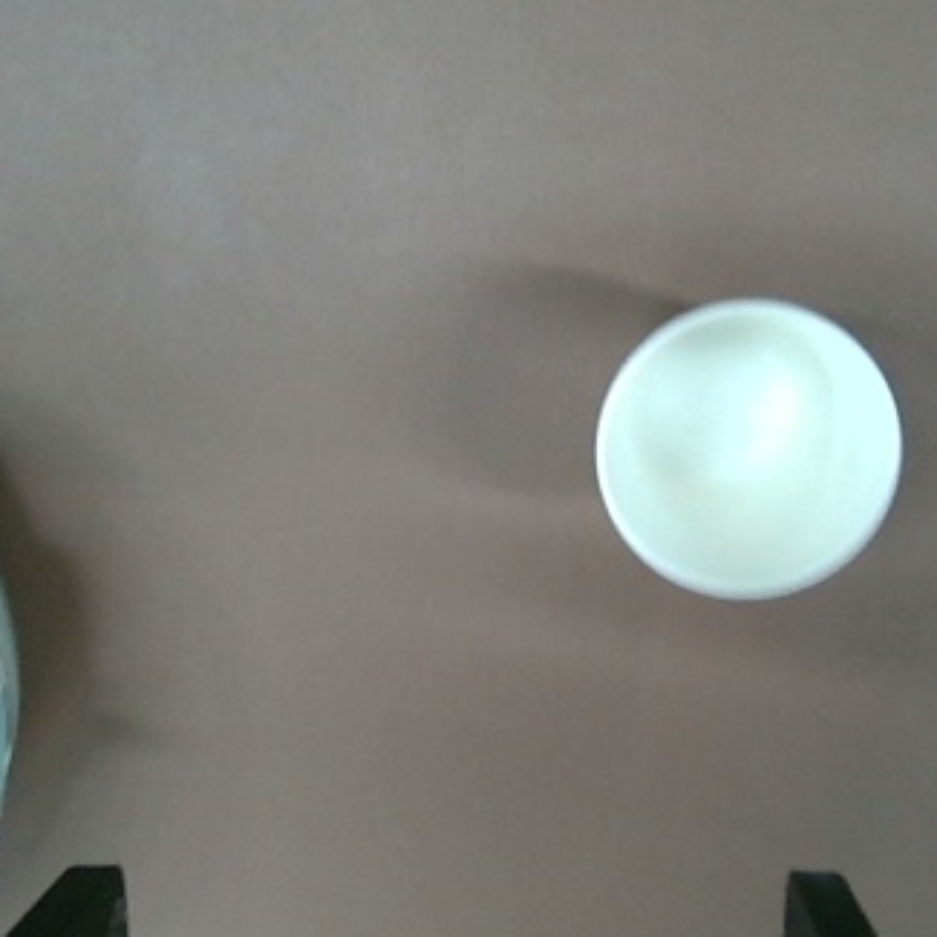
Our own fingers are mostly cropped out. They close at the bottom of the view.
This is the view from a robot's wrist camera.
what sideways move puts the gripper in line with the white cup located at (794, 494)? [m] 0.083 m right
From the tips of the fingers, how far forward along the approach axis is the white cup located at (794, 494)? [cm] 14.4 cm
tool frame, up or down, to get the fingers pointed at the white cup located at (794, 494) up
